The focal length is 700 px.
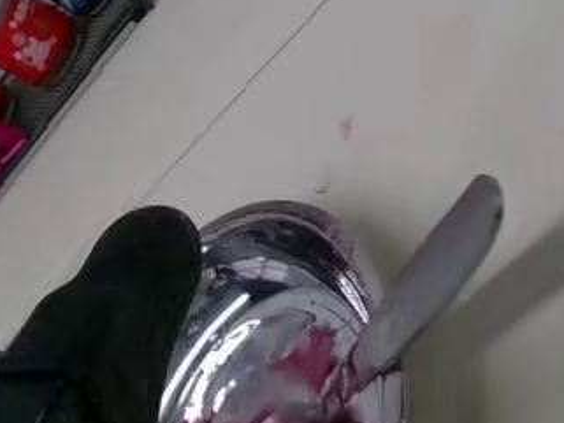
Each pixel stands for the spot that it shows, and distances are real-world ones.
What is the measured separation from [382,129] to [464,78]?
3.3cm

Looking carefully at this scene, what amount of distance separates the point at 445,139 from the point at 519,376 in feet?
0.256

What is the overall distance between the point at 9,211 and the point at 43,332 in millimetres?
445

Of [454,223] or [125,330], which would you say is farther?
[454,223]

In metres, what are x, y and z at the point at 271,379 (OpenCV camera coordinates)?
(-0.002, 0.049, 0.201)

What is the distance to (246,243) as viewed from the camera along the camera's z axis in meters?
0.217

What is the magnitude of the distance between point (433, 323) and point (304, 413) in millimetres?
51

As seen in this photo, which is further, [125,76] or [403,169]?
[125,76]

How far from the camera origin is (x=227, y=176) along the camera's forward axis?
286 mm

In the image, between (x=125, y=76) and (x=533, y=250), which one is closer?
(x=533, y=250)

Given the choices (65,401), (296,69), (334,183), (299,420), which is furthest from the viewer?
(296,69)

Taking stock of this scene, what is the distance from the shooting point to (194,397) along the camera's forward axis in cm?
22.5

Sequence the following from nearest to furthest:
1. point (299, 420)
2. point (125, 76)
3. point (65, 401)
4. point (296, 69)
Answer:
point (65, 401) → point (299, 420) → point (296, 69) → point (125, 76)

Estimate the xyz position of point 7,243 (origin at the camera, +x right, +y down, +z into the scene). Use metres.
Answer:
(-0.175, 0.020, 0.465)

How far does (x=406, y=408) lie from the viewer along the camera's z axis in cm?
14.6

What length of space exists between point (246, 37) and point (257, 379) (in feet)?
0.599

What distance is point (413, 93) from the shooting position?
217mm

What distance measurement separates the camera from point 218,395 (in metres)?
0.217

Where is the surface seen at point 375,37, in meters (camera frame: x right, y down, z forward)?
(0.034, -0.064, 0.250)

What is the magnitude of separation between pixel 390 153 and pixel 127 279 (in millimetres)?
143

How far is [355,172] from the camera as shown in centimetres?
22.4

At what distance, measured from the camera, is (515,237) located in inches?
6.31

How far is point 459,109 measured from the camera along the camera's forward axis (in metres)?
0.198
